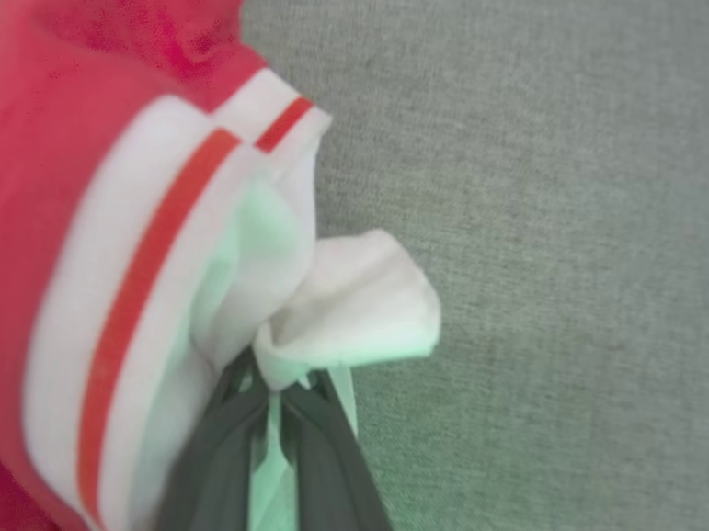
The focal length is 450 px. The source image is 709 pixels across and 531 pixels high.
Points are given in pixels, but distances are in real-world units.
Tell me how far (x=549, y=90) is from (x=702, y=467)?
11.2 centimetres

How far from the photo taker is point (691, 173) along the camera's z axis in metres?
0.16

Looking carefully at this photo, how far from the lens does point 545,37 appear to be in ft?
0.51

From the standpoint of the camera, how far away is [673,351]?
142mm

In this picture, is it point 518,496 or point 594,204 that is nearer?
point 518,496

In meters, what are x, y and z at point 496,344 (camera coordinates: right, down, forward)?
(0.036, 0.021, 0.130)

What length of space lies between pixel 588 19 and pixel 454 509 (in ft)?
0.51

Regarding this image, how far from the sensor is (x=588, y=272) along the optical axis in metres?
0.14

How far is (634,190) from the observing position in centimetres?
15.0

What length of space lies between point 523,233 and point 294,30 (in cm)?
8.9

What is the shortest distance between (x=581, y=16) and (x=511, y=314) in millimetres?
103

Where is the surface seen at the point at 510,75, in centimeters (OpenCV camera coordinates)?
(4.6, -5.8, 14.8)

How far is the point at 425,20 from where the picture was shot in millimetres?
146

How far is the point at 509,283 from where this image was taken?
13.4 cm

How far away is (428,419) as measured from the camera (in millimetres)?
122

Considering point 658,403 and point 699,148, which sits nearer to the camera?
point 658,403
